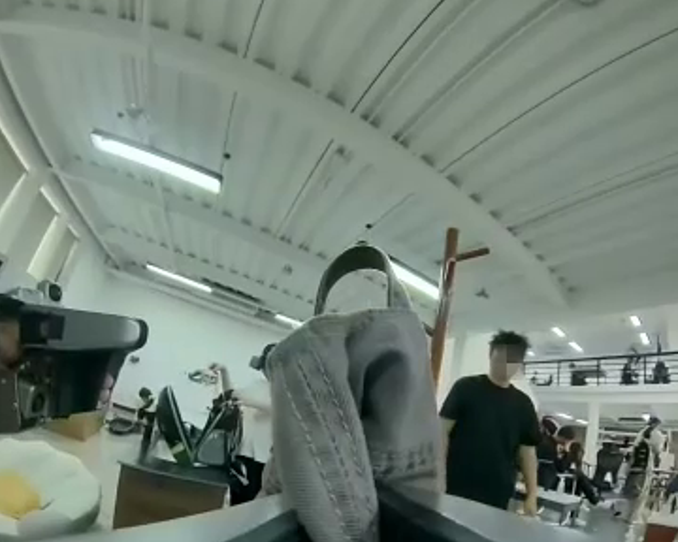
(1) Is point (x=471, y=121) nearer the camera than the stand seen at (x=445, y=307), or is it the reverse?
Solution: The stand seen at (x=445, y=307) is closest.
(2) Is the distance from the camera to point (x=362, y=187) smaller than the distance from the camera to point (x=567, y=149)? Write 1 for yes and 0 for no.
Solution: 0
(3) Depth check: which is nearer the camera, point (x=601, y=271) or point (x=358, y=125)?
Solution: It's point (x=358, y=125).
(4) distance from point (x=144, y=149) to the stand seen at (x=445, y=307)?
Solution: Looks like 2.46 m.
(5) What's the z-distance of point (x=526, y=183) from the camera?
Solution: I'd say 1.80 m.
